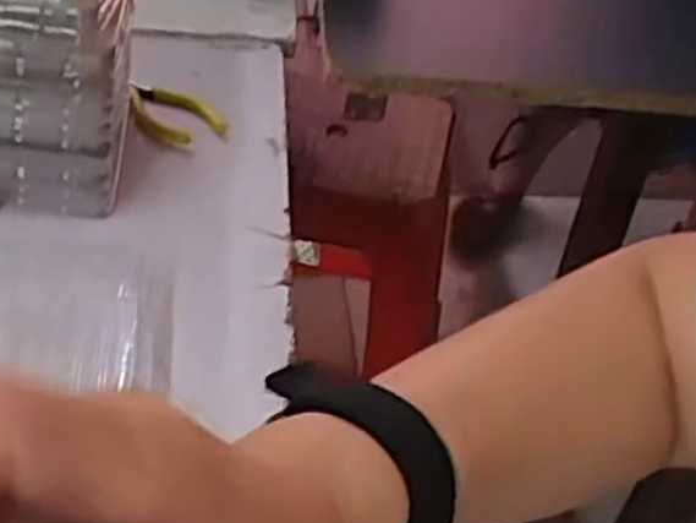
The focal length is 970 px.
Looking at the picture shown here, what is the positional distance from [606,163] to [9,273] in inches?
49.99

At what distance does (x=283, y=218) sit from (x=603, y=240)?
1.200 meters

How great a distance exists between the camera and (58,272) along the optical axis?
518 mm

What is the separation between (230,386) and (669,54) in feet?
3.954

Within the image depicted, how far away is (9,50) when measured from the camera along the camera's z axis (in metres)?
0.504

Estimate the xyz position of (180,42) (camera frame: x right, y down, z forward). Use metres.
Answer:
(-0.133, -0.173, 0.759)

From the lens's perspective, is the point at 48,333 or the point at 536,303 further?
the point at 48,333

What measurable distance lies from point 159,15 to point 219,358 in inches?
14.52

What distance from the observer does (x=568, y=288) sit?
1.307 feet

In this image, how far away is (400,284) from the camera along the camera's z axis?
1.488 metres

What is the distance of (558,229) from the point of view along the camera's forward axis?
1.876 metres

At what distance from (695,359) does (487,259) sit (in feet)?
4.778

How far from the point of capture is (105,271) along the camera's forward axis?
1.727ft

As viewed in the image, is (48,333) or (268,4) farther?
(268,4)

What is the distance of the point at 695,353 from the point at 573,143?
1476 mm

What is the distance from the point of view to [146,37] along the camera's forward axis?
74.9 cm

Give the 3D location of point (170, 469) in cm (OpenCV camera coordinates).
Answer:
(-3.8, 4.4, 20.2)

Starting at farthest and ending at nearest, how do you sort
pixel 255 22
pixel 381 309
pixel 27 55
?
pixel 381 309 > pixel 255 22 > pixel 27 55

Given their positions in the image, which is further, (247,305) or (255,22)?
(255,22)

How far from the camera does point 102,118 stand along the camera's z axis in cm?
53.2

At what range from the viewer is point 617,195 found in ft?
5.446

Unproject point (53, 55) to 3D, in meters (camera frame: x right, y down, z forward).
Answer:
(-0.159, -0.111, 0.512)

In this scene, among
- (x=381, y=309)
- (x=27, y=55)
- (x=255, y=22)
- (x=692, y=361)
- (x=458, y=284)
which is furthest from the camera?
(x=458, y=284)
